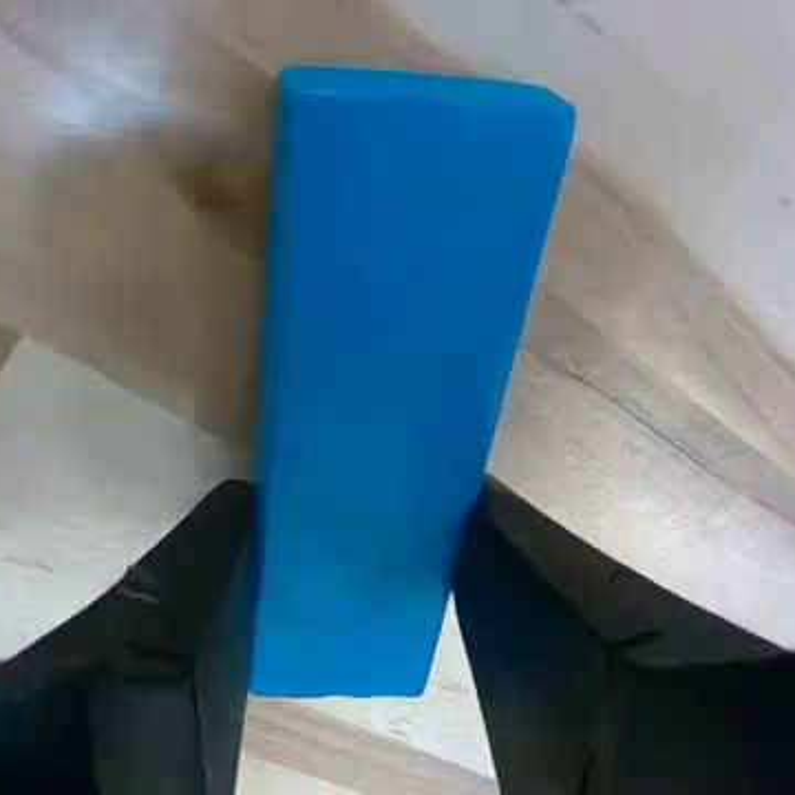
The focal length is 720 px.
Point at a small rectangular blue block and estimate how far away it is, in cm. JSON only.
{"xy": [420, 157], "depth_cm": 7.4}
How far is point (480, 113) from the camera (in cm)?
7.2
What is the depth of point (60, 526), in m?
0.109
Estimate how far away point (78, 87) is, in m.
0.077
